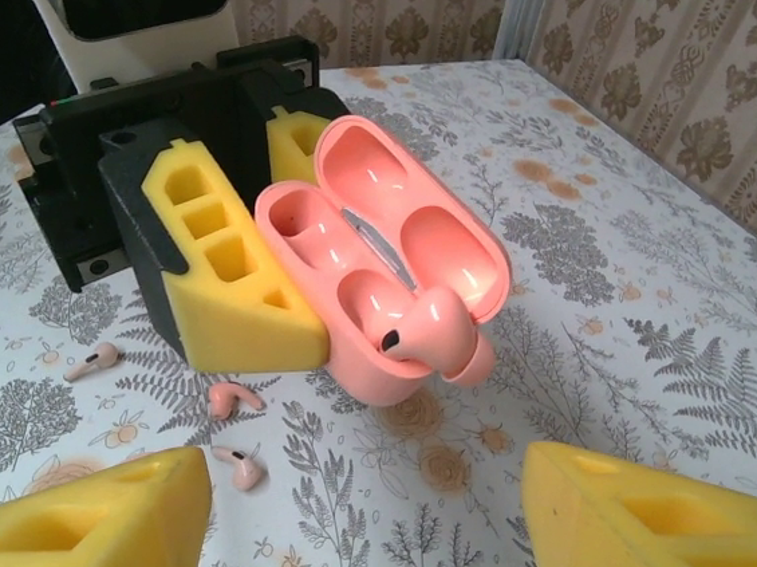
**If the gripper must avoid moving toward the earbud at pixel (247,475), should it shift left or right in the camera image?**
right

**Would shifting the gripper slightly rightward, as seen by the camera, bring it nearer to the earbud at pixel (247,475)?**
no

